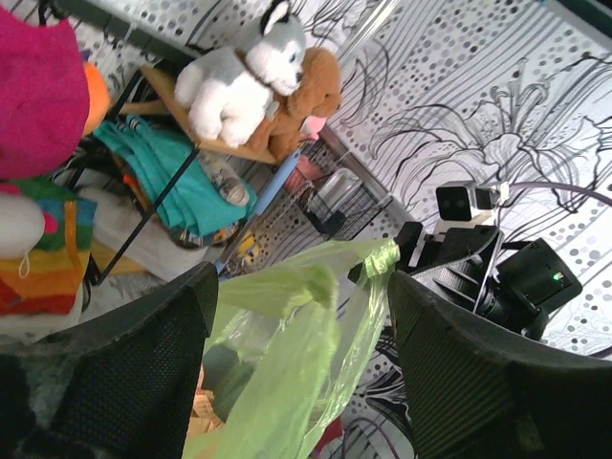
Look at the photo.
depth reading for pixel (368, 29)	93.4 centimetres
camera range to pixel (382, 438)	91.9 centimetres
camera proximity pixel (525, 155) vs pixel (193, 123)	pixel (193, 123)
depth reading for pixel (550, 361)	6.2 centimetres
